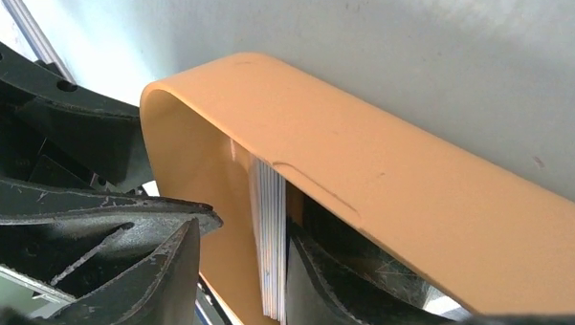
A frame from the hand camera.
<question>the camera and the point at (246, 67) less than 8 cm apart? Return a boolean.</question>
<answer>False</answer>
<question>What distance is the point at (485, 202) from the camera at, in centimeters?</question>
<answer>8.4 cm, roughly.</answer>
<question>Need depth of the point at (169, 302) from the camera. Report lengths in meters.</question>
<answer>It's roughly 0.083 m from the lens.</answer>
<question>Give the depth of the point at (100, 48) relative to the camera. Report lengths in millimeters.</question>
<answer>301 mm.</answer>
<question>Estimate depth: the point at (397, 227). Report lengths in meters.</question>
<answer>I'd say 0.077 m.</answer>
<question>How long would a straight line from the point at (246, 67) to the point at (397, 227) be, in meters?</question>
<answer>Around 0.079 m.</answer>
